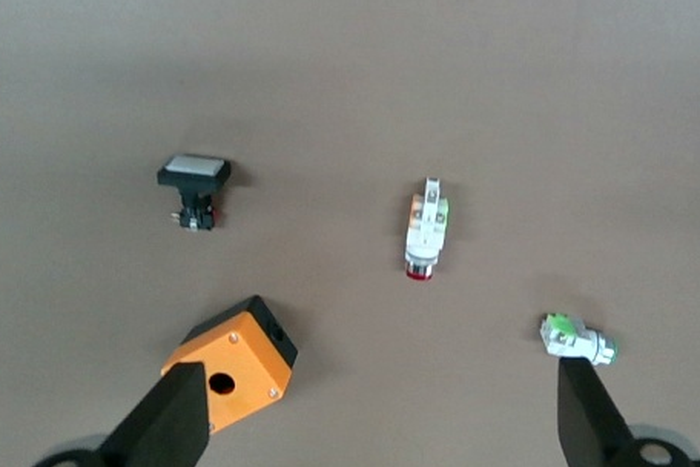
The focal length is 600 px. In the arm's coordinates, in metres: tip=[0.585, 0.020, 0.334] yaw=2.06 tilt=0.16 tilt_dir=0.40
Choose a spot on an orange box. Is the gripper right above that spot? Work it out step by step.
Orange box: at (231, 358)
Going straight down, the gripper lands at: (417, 121)
Error right in the picture ≈ -0.152 m
Error up in the picture ≈ -0.176 m
Picture right, in the arm's axes = (cos(yaw), sin(yaw)) = (cos(2.06), sin(2.06)) = (-0.470, 0.883)
Picture up, in the arm's axes = (-sin(yaw), cos(yaw)) = (-0.883, -0.470)
Move = error right × picture right + error up × picture up = -0.152 × (-0.470, 0.883) + (-0.176) × (-0.883, -0.470) = (0.227, -0.051) m
Goal = tip + move = (0.585, 0.020) + (0.227, -0.051) = (0.812, -0.031) m
Length of the move = √(0.227² + (-0.051)²) = 0.233 m
Lined up (within 0.02 m)? 0.233 ≥ 0.02, so no
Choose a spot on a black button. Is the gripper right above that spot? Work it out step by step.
Black button: at (197, 183)
Going straight down, the gripper lands at: (417, 121)
Error right in the picture ≈ -0.175 m
Error up in the picture ≈ -0.040 m
Picture right, in the arm's axes = (cos(yaw), sin(yaw)) = (cos(2.06), sin(2.06)) = (-0.470, 0.883)
Picture up, in the arm's axes = (-sin(yaw), cos(yaw)) = (-0.883, -0.470)
Move = error right × picture right + error up × picture up = -0.175 × (-0.470, 0.883) + (-0.040) × (-0.883, -0.470) = (0.118, -0.136) m
Goal = tip + move = (0.585, 0.020) + (0.118, -0.136) = (0.703, -0.116) m
Length of the move = √(0.118² + (-0.136)²) = 0.180 m
Lined up (within 0.02 m)? 0.180 ≥ 0.02, so no
